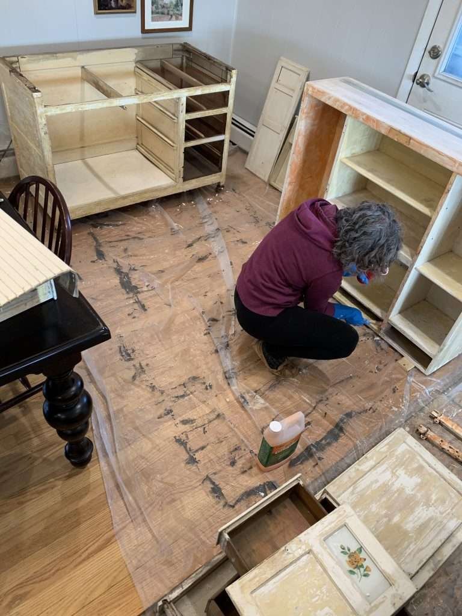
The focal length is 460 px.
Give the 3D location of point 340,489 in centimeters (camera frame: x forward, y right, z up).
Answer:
(161, 38, -64)

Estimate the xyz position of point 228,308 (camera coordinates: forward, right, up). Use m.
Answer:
(2.35, -0.01, 0.00)

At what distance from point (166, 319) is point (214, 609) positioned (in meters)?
1.31

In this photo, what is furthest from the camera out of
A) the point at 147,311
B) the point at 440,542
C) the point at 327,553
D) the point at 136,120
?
the point at 136,120

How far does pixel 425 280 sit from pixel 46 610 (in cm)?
202

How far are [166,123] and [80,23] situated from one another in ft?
2.53

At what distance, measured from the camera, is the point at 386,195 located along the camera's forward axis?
2461 millimetres

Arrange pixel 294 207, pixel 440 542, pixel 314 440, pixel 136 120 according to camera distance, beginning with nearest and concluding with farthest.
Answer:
pixel 440 542 < pixel 314 440 < pixel 294 207 < pixel 136 120

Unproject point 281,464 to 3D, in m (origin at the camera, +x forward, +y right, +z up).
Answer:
(1.77, 0.20, -0.60)

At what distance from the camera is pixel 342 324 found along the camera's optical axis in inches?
76.9

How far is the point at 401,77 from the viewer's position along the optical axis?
2.48 m

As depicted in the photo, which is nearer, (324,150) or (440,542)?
(440,542)

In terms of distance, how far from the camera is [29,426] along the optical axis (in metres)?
1.76

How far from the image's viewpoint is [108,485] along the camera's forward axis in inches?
64.2

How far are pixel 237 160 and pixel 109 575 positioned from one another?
298cm

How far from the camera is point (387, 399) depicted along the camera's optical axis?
206cm

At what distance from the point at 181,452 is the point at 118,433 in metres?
0.26

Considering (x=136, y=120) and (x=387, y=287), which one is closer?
(x=387, y=287)

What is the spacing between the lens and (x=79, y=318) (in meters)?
1.13

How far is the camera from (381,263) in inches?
67.2

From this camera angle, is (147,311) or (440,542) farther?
(147,311)

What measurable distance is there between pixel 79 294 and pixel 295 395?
116 cm

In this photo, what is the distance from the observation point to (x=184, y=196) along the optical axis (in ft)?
10.2
